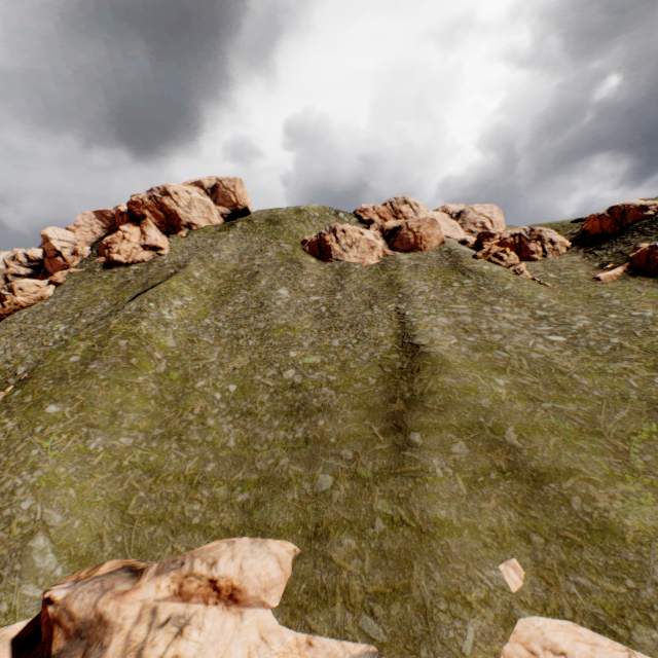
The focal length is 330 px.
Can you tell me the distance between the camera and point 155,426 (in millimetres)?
28078

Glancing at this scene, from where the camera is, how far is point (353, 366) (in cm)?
3120

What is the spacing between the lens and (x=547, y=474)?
59.2 ft

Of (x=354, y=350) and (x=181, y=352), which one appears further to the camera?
(x=181, y=352)

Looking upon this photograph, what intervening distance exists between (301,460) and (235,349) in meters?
18.2

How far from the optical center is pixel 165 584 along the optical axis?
1540 cm

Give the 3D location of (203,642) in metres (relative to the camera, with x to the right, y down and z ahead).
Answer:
(-5.22, 12.97, 13.63)

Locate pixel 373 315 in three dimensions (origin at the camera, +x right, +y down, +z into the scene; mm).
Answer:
(5229, -1623, 38469)

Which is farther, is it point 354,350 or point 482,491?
point 354,350

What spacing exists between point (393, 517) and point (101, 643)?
44.3 feet

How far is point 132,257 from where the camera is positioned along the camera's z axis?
64.9 meters

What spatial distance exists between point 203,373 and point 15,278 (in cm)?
6797

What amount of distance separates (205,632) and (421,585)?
9500 millimetres

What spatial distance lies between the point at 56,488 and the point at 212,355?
17651 mm

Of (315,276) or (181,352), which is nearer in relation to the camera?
(181,352)

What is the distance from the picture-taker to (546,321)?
32.6m

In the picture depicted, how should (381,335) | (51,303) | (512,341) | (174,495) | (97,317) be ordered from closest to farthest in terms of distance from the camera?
(174,495) → (512,341) → (381,335) → (97,317) → (51,303)

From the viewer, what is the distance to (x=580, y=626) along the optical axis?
12.6 meters

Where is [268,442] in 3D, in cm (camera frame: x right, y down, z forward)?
(-464, 877, 2539)

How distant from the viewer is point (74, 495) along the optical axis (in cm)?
2148

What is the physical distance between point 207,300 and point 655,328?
49.1 metres

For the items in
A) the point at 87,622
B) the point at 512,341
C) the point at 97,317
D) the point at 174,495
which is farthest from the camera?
the point at 97,317

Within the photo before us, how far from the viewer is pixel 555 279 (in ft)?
134
